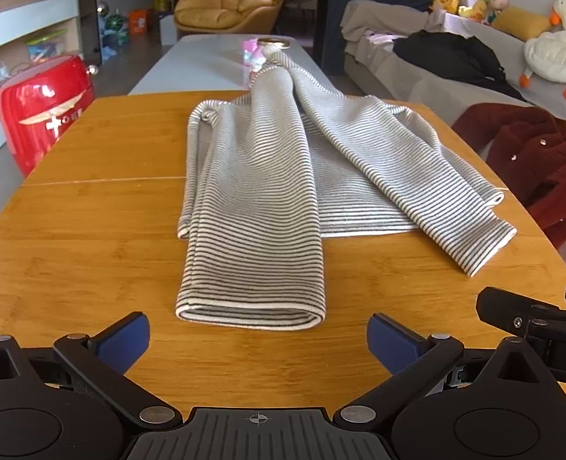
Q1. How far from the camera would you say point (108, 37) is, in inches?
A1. 104

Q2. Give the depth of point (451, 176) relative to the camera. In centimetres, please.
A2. 32

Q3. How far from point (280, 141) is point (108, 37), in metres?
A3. 3.41

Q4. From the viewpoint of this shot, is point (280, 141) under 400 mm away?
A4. Yes.

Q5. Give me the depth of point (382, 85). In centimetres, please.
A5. 168

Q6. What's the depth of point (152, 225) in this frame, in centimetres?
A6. 27

